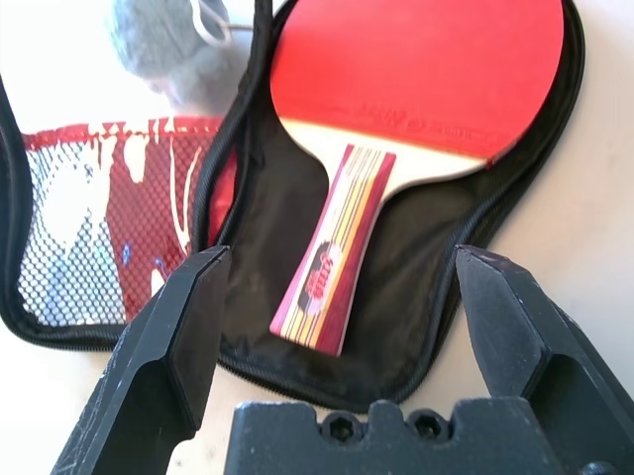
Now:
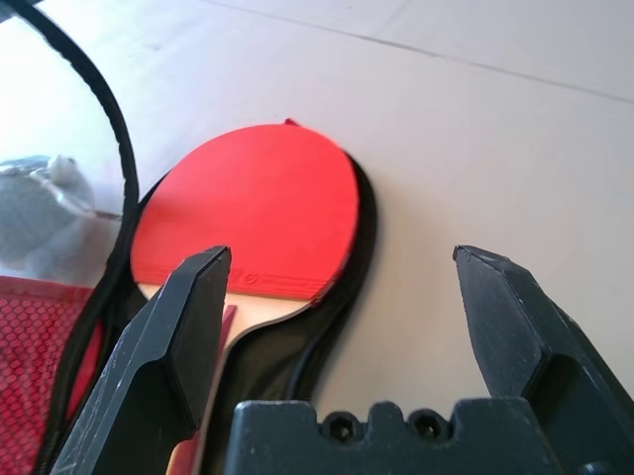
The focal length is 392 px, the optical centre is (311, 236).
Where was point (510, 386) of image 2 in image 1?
on the gripper
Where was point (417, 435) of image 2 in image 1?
on the gripper
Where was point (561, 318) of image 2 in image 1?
on the gripper
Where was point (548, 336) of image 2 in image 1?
on the gripper
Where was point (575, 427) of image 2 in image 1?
on the gripper
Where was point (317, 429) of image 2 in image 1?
on the gripper
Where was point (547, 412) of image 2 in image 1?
on the gripper
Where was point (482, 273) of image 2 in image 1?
on the gripper
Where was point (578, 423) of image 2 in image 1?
on the gripper
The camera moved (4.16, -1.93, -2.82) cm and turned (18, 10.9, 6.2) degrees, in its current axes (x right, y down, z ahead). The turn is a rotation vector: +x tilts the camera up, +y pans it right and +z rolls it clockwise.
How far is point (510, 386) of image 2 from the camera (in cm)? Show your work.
Same point in image 1: it moves with the camera, so can't triangulate
Depth ≈ 8.8 cm
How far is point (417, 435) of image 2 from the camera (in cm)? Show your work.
Same point in image 1: it moves with the camera, so can't triangulate
Depth ≈ 6.0 cm
